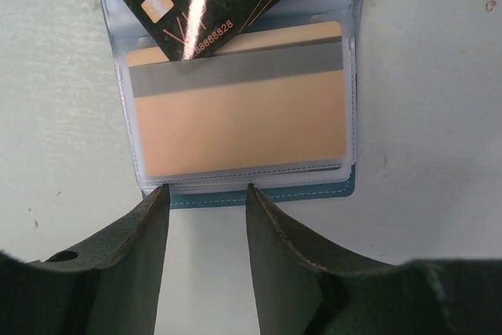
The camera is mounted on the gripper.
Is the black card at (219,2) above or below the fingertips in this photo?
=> Above.
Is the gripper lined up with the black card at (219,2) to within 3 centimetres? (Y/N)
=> N.
